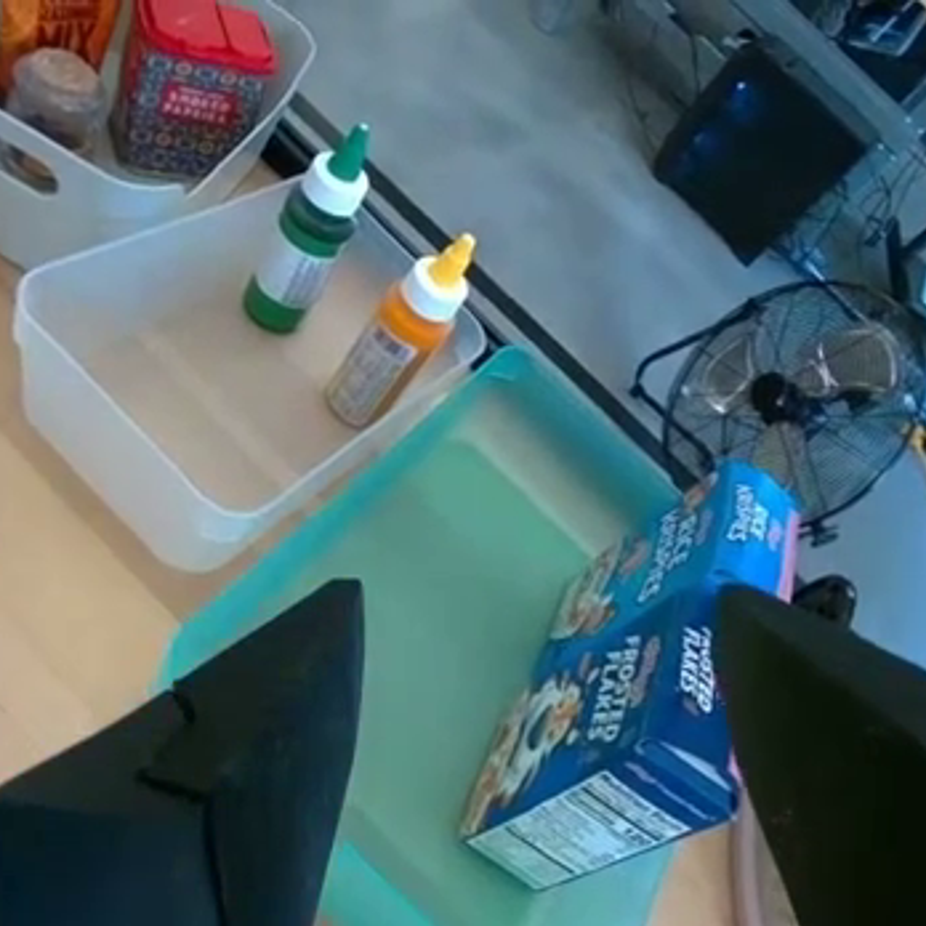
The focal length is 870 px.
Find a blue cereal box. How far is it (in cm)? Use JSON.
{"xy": [605, 780], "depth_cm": 28.5}
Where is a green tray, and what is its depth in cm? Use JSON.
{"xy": [514, 482], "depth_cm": 48.1}
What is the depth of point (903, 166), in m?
2.700
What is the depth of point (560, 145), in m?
2.562
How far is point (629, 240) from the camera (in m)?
2.451
